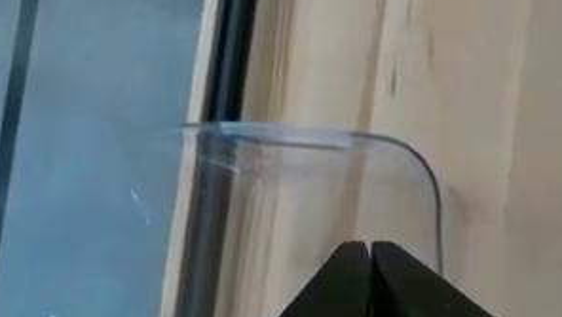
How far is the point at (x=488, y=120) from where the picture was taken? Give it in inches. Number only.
13.8
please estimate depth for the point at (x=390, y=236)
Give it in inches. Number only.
14.6
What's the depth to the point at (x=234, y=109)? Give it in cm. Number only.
42.9
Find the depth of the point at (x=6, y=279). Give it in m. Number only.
1.766
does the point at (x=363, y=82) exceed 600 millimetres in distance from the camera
No.
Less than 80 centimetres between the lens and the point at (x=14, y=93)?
No.
